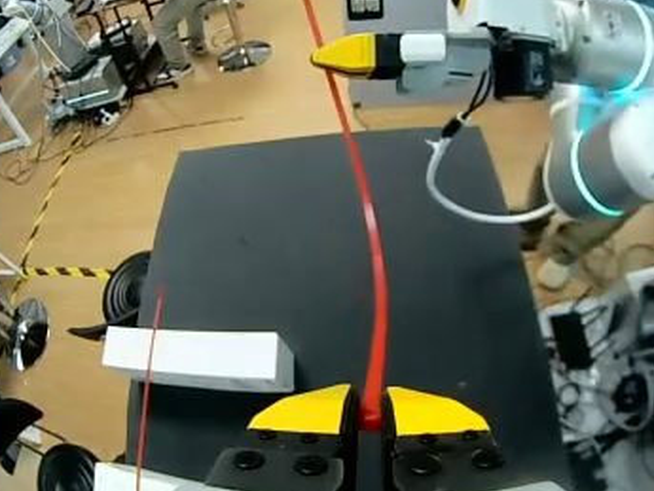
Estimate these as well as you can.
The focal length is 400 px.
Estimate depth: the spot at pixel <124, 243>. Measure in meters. 1.770
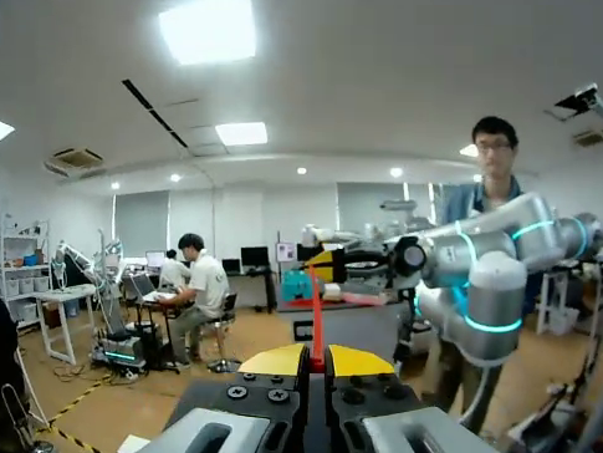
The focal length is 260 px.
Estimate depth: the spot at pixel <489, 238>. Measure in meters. 0.412
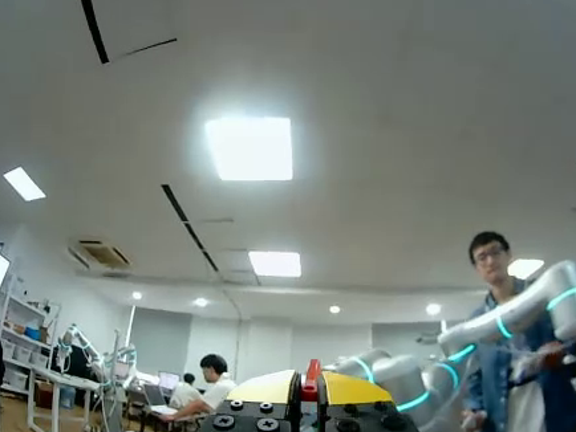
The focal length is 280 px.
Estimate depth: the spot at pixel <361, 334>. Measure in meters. 4.756
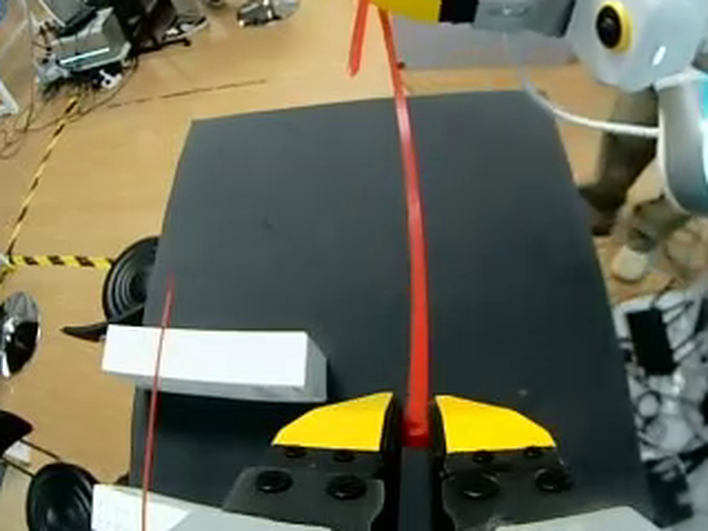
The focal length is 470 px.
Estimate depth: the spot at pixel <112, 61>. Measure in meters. 2.229
